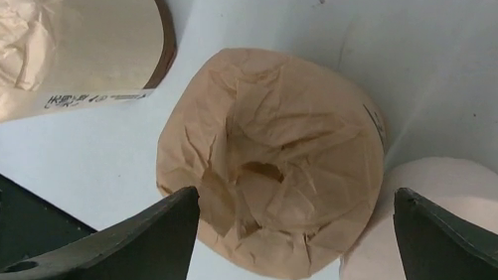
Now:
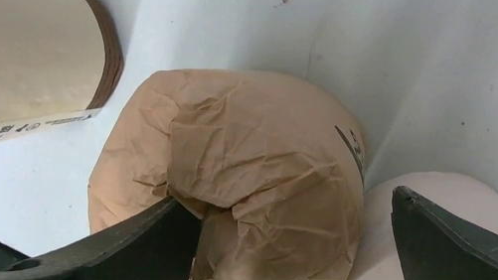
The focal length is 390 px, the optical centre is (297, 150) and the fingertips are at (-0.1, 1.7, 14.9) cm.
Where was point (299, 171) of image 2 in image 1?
[335, 128]
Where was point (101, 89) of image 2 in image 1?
[157, 72]
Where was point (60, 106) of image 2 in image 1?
[124, 83]
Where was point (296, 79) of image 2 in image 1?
[330, 69]
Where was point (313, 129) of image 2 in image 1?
[346, 100]
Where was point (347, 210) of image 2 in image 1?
[370, 166]
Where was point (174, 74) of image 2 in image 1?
[238, 51]
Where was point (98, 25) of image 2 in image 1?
[160, 15]
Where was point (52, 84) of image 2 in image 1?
[121, 63]
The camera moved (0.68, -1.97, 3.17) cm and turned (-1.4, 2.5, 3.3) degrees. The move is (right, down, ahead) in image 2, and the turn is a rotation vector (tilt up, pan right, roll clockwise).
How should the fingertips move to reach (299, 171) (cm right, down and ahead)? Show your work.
Same point in image 1: (335, 128)
Lens distortion: small
Corrected for the turn = (335, 128) rotated by (1.4, -2.5, -3.3) degrees = (316, 117)
Disparity in y = 117 - 171 = -54 px
Pixels from centre = 117 - 150 = -33 px
Depth = (focal length * move down - pixels from centre * move ahead) / disparity = (390 * (-1.97) - (-33) * 3.17) / (-54) = (-768.3 - (-104.61)) / (-54) = -663.69 / (-54) = 12.3 cm
Right of the camera = (x - centre x) * depth / focal length = (299 - 297) * 12.3 / 390 = 0.1 cm
Down from the camera = (y - centre y) * depth / focal length = (171 - 150) * 12.3 / 390 = 0.7 cm
Offset = (right, down, depth) - fingertips = (0.1, 0.7, 12.3) - (-0.1, 1.7, 14.9) = (0.2, -1.0, -2.6) cm
Would closing now pinch that exact spot? no
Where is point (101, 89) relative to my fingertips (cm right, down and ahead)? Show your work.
Same point in image 1: (157, 72)
Lens distortion: small
Corrected for the turn = (157, 72) rotated by (1.4, -2.5, -3.3) degrees = (132, 69)
Disparity in x = 132 - 101 = 31 px
Pixels from centre = 132 - 297 = -165 px
Depth = (focal length * move right - pixels from centre * move ahead) / disparity = (390 * 0.68 - (-165) * 3.17) / 31 = (265.2 - (-523.05)) / 31 = 788.25 / 31 = 25.4 cm
Right of the camera = (x - centre x) * depth / focal length = (101 - 297) * 25.4 / 390 = -12.8 cm
Down from the camera = (y - centre y) * depth / focal length = (89 - 150) * 25.4 / 390 = -4.0 cm
Offset = (right, down, depth) - fingertips = (-12.8, -4.0, 25.4) - (-0.1, 1.7, 14.9) = (-12.7, -5.7, 10.5) cm
Would closing now pinch that exact spot? no
